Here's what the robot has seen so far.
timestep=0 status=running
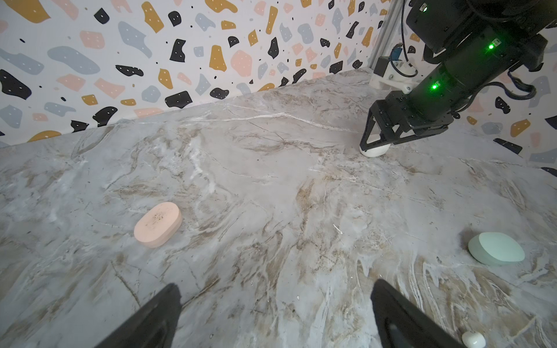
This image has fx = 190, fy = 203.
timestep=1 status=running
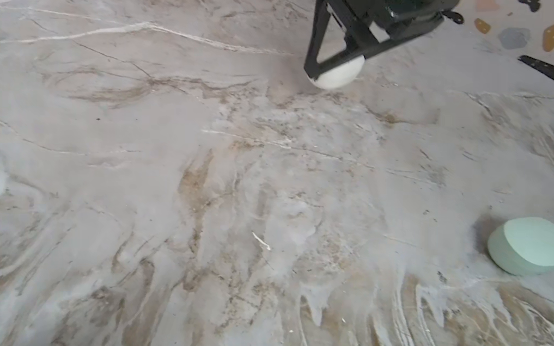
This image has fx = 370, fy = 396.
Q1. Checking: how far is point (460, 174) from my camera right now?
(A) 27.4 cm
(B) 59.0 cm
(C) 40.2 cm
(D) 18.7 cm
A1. C

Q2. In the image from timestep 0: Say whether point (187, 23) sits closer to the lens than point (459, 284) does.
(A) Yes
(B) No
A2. B

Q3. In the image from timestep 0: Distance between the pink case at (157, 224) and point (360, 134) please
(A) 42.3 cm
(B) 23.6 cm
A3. A

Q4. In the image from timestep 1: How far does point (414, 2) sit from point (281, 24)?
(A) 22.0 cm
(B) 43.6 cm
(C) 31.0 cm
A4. A

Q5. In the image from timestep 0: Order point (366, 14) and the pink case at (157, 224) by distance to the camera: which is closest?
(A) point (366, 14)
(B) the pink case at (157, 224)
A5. B

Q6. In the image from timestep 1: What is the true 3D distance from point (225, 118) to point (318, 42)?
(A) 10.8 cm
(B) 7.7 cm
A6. A

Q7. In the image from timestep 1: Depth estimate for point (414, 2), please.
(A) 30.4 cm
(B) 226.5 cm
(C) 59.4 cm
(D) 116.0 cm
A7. A

